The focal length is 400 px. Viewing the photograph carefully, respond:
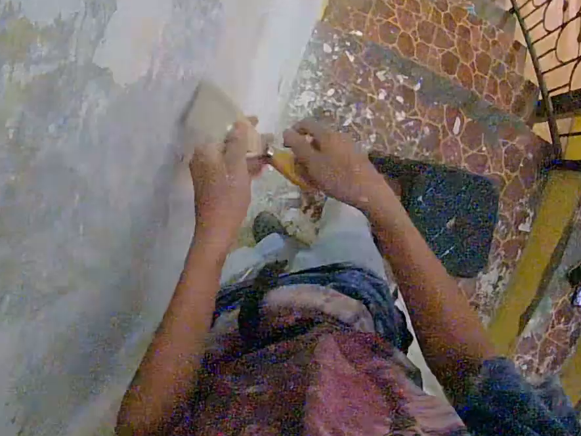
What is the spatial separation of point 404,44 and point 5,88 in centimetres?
162.0

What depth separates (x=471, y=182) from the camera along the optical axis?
1.401 meters

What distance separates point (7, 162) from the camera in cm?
15.6

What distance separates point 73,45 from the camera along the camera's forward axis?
17.1 centimetres

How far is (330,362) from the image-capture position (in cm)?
33.7

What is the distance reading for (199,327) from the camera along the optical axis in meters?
0.376

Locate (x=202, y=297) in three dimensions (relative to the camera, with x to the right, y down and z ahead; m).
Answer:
(-0.083, 0.077, 0.377)

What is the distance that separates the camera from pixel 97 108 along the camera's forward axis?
0.224 m

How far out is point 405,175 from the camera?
4.534 feet

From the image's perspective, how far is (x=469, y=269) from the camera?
142.9 cm

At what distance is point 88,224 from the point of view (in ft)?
0.910

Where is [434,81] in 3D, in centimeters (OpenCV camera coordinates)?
(58.6, -51.4, 144.2)

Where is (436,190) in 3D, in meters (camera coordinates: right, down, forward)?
(0.532, -0.095, 1.389)
